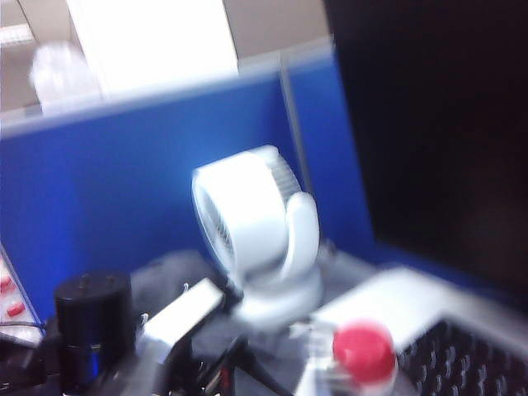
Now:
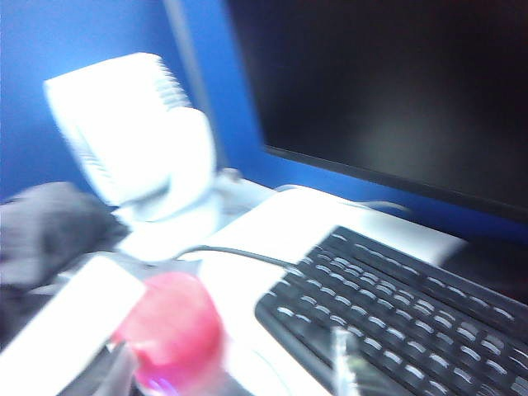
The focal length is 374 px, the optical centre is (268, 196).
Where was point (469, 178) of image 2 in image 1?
out of view
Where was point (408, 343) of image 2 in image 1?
out of view
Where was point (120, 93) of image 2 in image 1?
[249, 182]
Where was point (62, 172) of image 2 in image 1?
[191, 241]
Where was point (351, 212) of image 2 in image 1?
[455, 296]
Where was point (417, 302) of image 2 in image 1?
out of view
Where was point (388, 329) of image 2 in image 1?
out of view
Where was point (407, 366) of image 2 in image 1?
out of view
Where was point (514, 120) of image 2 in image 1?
out of view
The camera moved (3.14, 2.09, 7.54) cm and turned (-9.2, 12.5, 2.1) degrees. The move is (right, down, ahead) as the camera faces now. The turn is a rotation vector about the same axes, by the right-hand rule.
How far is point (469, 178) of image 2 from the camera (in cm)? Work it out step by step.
In image 1: out of view, so can't triangulate
Estimated depth ≈ 26.0 cm
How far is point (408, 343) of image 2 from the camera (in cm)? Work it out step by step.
In image 1: out of view, so can't triangulate
Estimated depth ≈ 30.8 cm
